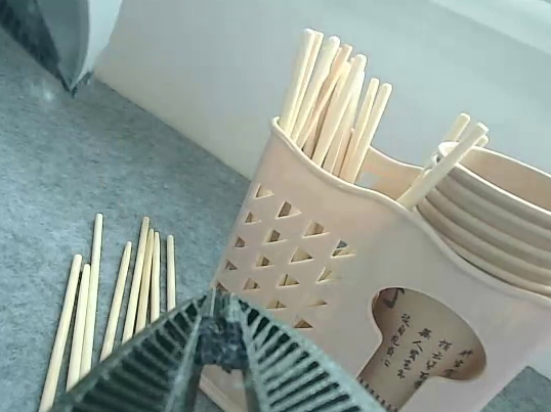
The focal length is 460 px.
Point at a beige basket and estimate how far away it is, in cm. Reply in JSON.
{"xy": [320, 243], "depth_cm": 20.6}
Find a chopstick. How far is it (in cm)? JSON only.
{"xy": [49, 392], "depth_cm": 23.0}
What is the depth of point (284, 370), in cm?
9.5
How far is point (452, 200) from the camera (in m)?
0.175
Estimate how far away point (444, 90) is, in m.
0.420
